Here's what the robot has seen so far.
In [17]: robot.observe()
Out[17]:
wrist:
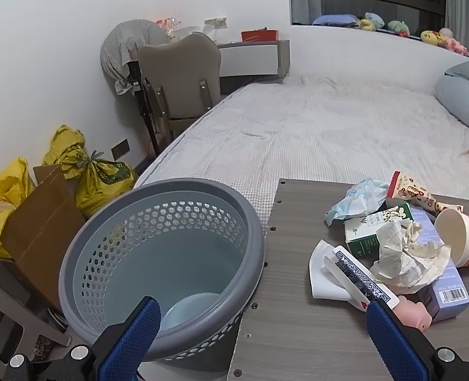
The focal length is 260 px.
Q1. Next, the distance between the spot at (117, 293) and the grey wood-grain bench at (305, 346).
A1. The distance is about 302 mm.

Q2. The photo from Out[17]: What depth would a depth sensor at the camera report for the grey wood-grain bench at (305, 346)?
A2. The grey wood-grain bench at (305, 346) sits about 189 mm away.

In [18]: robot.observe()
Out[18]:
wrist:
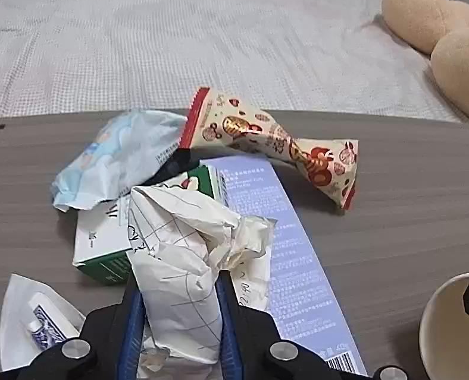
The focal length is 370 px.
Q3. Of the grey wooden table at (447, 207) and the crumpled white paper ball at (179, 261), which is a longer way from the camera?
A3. The grey wooden table is farther.

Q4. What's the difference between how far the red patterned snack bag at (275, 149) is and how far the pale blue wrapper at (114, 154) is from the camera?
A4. Close to 33 mm.

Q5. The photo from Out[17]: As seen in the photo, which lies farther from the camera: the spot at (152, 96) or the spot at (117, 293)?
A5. It's the spot at (152, 96).

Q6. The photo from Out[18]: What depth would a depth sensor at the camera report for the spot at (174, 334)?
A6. About 105 mm.

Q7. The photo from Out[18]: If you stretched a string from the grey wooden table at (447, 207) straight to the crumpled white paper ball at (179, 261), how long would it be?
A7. Somewhere around 261 mm.

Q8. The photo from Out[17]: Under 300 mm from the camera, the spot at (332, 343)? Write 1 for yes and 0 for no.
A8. 1

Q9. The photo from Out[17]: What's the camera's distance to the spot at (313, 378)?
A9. Roughly 162 mm from the viewpoint.

